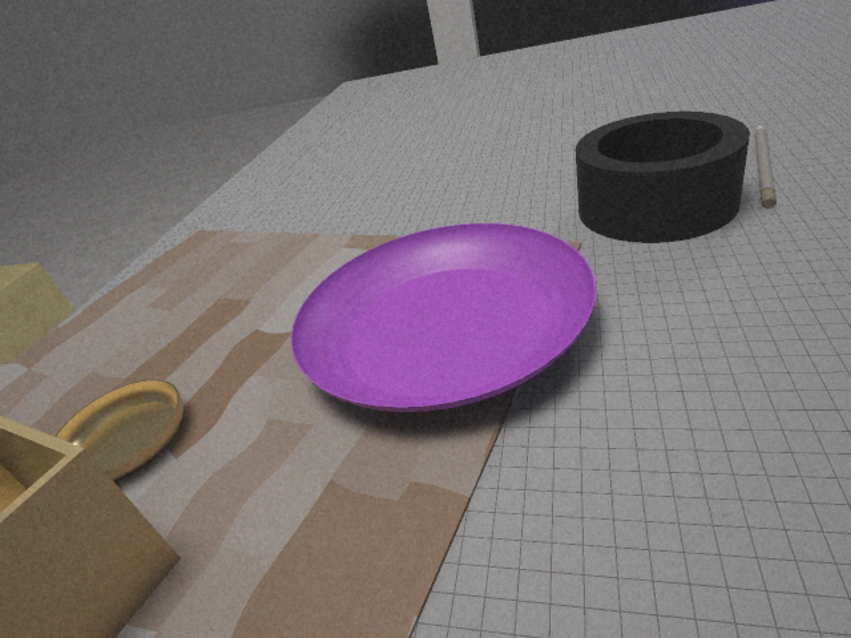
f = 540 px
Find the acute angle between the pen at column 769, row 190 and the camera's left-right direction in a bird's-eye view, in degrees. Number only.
67
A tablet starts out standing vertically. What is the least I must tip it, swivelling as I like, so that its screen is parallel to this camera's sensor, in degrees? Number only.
35
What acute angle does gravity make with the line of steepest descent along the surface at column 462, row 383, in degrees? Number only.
89
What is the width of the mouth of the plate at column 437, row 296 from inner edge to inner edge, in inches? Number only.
6.6
